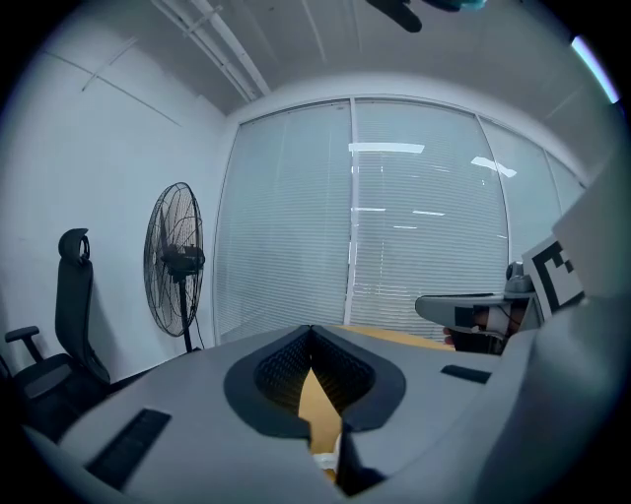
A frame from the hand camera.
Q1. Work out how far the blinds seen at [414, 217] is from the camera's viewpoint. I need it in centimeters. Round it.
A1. Roughly 78 centimeters

